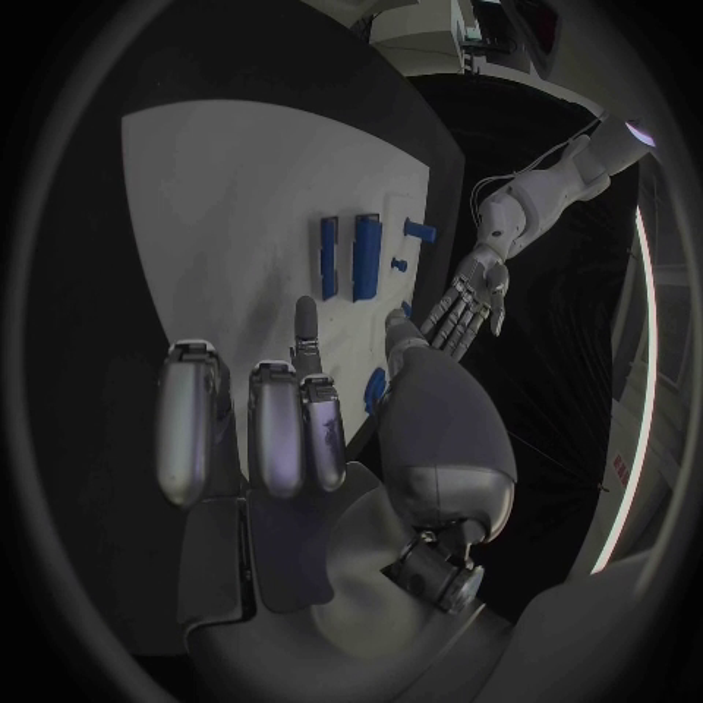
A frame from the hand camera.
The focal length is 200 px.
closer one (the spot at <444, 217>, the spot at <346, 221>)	The spot at <346, 221>
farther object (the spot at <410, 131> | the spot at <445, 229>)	The spot at <445, 229>
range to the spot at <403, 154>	0.218 m
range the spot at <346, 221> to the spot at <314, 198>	0.046 m
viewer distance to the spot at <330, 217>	0.159 m
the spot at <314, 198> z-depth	0.142 m
